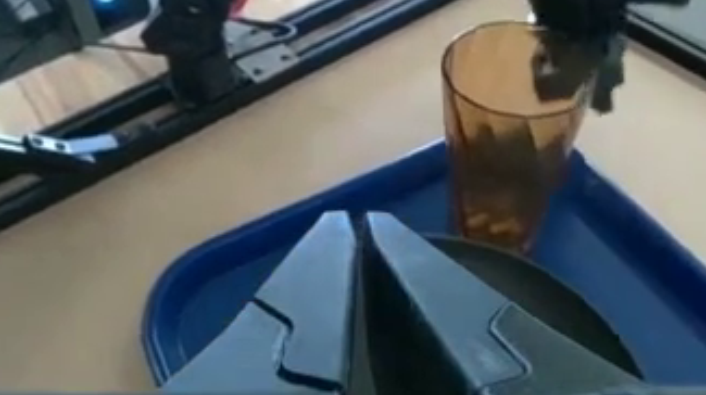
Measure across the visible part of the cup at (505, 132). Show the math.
Actual size ≈ 8.3 cm
Edge pixels: (443, 109), (567, 155)
Apparent size = √((567 − 443)² + (155 − 109)²) = 132 px
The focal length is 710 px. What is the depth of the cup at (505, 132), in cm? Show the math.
Distance from the camera = focal length × actual size / apparent size = 710 × 8.3 / 132 = 44.6 cm
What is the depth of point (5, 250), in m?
0.56
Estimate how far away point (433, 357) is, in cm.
7.0
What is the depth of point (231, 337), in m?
0.07
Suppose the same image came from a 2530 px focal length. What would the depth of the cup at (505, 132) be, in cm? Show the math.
Distance from the camera = focal length × actual size / apparent size = 2530 × 8.3 / 132 = 159.1 cm
